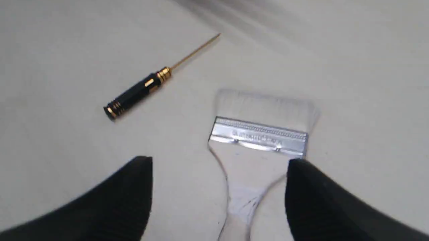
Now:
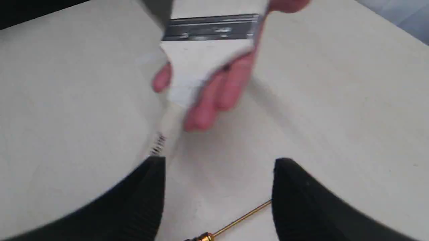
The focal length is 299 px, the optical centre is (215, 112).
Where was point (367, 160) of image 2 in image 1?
out of view
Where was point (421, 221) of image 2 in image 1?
[327, 26]
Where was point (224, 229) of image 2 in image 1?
[179, 65]
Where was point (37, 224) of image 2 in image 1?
[35, 96]
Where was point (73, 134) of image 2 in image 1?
[47, 35]
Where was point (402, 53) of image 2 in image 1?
out of view
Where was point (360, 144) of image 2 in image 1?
out of view
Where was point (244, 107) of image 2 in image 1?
out of view
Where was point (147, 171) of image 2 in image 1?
on the gripper
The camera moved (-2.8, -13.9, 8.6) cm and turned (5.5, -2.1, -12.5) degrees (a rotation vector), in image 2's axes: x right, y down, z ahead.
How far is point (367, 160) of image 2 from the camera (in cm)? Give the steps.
Same point in image 1: out of view, so can't triangulate
Estimated depth ≈ 32.4 cm
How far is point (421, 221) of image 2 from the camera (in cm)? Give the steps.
Same point in image 1: (327, 26)
Lens distortion: small
Corrected for the turn = (327, 26) rotated by (-5.5, 2.1, 12.5) degrees = (350, 82)
Shift in y = 82 - 221 = -139 px
Pixels from centre = 82 - 112 = -30 px
Depth = (focal length · move down - pixels from centre · move ahead) / shift = (299 · (-13.9) - (-30) · 8.6) / (-139) = (-4156.1 - (-258)) / (-139) = -3898.1 / (-139) = 28.0 cm
